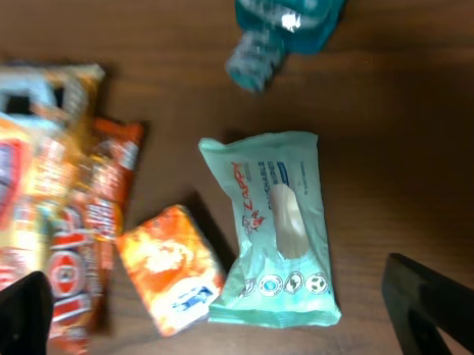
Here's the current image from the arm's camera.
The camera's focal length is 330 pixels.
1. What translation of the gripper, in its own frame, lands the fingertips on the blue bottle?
Right by 5.4 centimetres / up by 7.3 centimetres / forward by 17.4 centimetres.
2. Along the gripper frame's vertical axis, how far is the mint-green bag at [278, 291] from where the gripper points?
Down by 7.0 centimetres.
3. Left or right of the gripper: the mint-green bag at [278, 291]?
Right.
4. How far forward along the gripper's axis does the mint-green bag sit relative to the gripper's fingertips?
7.3 centimetres.
